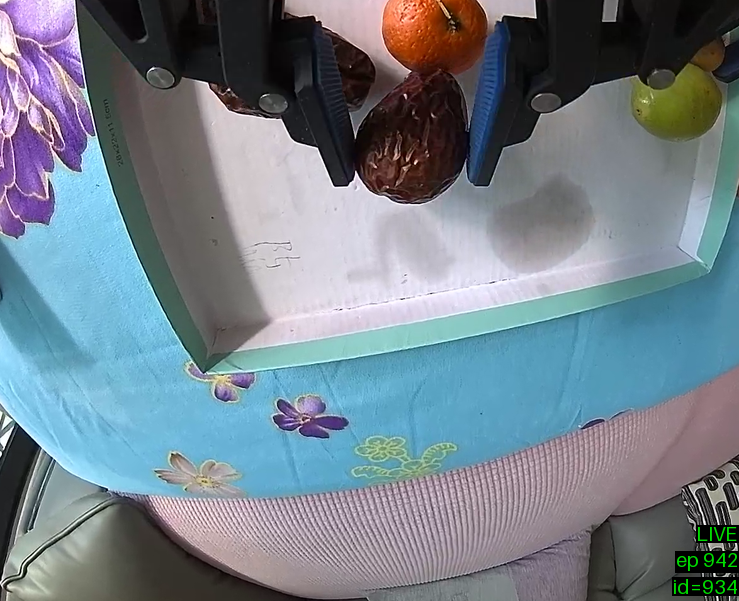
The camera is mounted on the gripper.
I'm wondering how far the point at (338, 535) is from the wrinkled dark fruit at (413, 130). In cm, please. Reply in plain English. Looks like 40.1cm.
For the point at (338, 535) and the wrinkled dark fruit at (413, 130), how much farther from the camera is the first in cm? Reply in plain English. Something like 25.9cm.
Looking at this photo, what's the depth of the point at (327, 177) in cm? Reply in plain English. It's roughly 15.2cm from the lens.
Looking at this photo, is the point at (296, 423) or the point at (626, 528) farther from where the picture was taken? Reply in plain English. The point at (626, 528) sits farther back.
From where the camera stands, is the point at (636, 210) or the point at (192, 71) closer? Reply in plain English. The point at (192, 71) is closer.
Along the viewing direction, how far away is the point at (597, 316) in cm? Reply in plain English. The depth is 21.6cm.
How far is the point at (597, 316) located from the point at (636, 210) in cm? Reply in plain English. Approximately 7.6cm.
